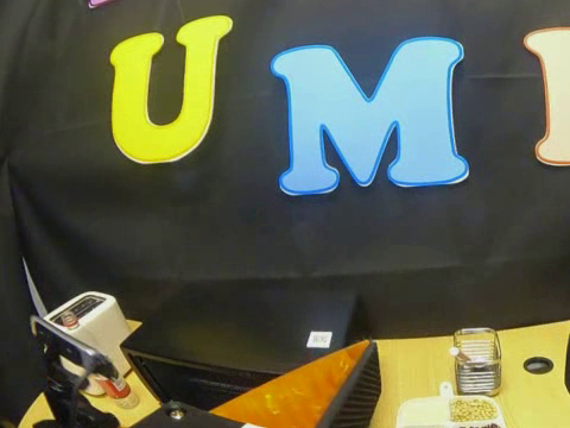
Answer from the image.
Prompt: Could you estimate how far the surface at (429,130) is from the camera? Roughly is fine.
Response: 608 mm

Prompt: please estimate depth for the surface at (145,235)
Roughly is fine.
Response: 839 mm

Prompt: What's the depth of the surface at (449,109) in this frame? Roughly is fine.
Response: 588 mm

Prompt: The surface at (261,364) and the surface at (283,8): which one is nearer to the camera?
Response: the surface at (261,364)

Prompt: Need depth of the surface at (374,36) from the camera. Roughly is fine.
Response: 603 mm

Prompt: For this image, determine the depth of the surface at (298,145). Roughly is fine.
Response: 690 mm

